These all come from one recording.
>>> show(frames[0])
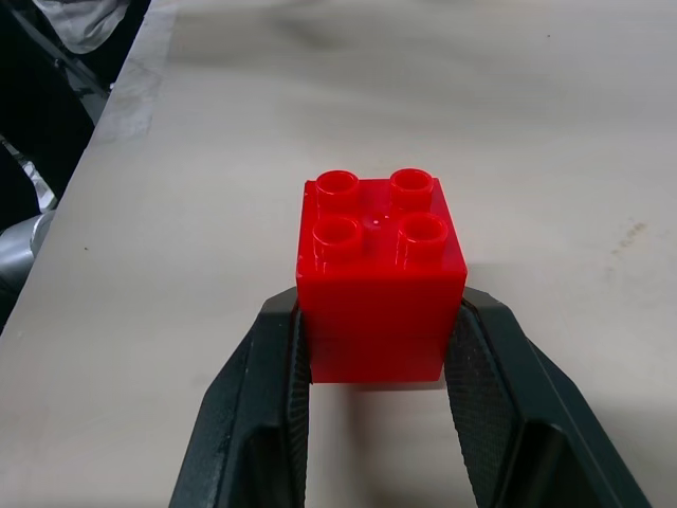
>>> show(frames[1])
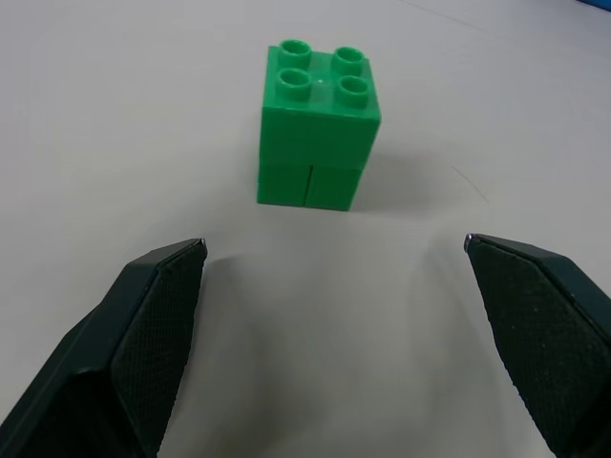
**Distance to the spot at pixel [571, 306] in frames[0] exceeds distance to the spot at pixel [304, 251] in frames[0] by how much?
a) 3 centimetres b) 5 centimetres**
a) 3 centimetres

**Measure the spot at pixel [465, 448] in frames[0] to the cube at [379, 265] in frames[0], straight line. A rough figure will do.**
4 centimetres

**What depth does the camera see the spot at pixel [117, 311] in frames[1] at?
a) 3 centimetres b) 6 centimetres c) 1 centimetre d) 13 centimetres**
b) 6 centimetres

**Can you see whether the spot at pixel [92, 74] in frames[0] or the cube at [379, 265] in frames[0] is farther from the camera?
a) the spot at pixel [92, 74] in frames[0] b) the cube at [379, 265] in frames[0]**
a) the spot at pixel [92, 74] in frames[0]

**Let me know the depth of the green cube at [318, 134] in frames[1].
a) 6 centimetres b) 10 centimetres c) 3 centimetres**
b) 10 centimetres

